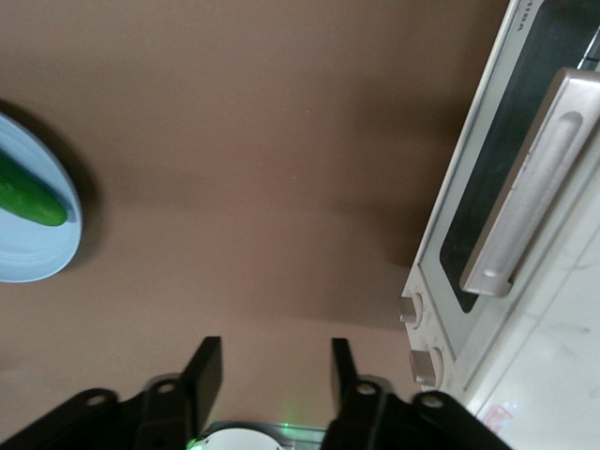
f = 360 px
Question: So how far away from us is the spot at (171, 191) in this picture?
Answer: Roughly 40.9 centimeters.

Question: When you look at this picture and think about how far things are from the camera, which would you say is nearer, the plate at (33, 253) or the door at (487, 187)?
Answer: The door.

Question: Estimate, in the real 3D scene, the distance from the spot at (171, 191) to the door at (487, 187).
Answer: Roughly 32.2 centimeters.

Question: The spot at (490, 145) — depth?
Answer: Roughly 29.7 centimeters.

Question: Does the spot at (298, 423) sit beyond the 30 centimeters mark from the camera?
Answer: Yes.

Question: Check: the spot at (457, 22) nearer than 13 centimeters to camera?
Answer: No.

